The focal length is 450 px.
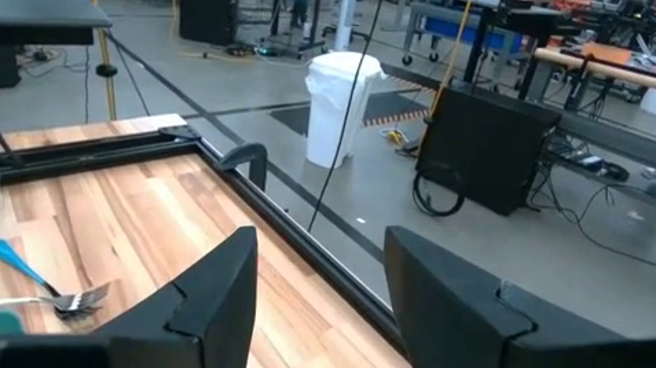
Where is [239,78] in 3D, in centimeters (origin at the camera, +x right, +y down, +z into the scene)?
(-79.5, -94.4, 389.5)

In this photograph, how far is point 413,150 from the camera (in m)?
3.07

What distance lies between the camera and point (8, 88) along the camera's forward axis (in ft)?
9.41

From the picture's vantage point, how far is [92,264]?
1.624ft

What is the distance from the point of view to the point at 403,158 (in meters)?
2.95

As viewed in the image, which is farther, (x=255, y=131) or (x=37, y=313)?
(x=255, y=131)

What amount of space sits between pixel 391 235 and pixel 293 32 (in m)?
5.43

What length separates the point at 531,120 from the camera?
225.7 cm

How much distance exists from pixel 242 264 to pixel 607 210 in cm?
314.2

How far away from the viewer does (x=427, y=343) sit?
8.7 centimetres

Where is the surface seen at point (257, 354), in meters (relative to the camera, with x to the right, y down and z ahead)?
(-0.070, 0.167, 0.436)

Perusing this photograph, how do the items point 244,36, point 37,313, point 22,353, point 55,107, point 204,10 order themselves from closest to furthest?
point 22,353, point 37,313, point 55,107, point 204,10, point 244,36

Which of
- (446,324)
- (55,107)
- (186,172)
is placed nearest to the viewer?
(446,324)

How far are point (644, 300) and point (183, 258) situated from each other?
2213 millimetres

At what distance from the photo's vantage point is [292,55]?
184.70 inches

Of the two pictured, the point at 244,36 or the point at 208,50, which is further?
the point at 244,36

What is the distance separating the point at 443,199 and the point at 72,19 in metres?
2.03

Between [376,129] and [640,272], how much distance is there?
176.7 centimetres

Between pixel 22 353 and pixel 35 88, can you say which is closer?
pixel 22 353

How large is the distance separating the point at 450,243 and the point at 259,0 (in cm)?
429.3

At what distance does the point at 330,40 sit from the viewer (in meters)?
5.26

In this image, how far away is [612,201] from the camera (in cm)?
287.4

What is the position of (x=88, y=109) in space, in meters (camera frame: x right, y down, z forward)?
(-1.586, -0.495, 2.776)
